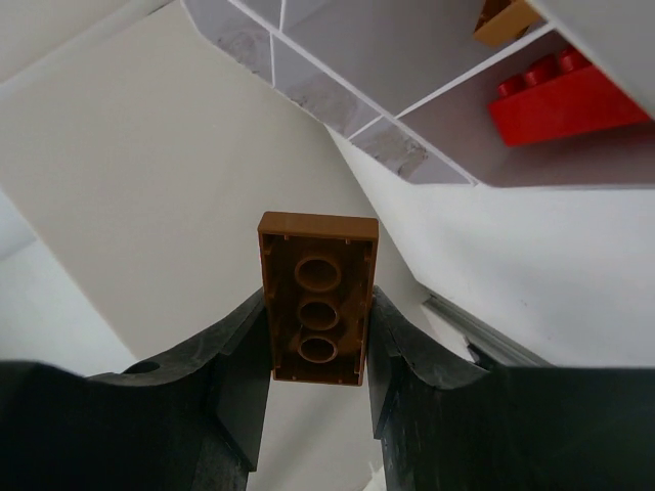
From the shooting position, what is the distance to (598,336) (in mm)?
298

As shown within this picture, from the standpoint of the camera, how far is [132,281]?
0.769 metres

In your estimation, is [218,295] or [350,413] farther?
[350,413]

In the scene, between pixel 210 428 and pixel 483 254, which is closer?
pixel 210 428

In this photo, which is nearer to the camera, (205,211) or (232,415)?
(232,415)

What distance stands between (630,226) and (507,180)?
97 mm

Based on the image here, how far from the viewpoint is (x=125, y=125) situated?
73.0 centimetres

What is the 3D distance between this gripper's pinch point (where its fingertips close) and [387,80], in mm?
88

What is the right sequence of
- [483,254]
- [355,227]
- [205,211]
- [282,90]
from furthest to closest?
1. [205,211]
2. [483,254]
3. [282,90]
4. [355,227]

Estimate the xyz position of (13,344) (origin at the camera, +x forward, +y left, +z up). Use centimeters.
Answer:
(182.7, 148.5, -46.8)

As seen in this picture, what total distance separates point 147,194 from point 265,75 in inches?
23.54

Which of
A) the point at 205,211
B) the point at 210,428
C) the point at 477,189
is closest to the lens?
the point at 210,428

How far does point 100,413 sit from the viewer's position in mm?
44

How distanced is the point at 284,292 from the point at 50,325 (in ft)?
7.170

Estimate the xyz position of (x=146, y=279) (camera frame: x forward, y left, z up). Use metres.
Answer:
(0.774, 0.367, -0.072)

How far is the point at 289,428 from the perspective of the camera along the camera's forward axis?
0.849 meters

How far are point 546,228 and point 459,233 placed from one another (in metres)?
0.158

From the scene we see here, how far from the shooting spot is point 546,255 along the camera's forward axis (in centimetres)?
30.0

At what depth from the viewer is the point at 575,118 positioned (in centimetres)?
12.2

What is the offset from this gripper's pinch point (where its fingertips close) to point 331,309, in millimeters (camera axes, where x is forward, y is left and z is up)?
(-16, -4, -3)

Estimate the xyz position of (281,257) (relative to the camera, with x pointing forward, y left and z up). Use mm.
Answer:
(122, 16, -4)

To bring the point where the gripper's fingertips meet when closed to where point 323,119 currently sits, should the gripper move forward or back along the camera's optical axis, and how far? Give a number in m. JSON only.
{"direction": "forward", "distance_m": 0.103}

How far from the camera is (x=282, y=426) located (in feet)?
2.775

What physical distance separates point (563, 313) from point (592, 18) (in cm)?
30.7

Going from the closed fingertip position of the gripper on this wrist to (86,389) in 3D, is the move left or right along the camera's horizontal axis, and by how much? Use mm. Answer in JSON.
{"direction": "left", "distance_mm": 20}

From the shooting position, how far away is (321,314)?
0.433 ft

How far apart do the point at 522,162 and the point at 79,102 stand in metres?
0.802
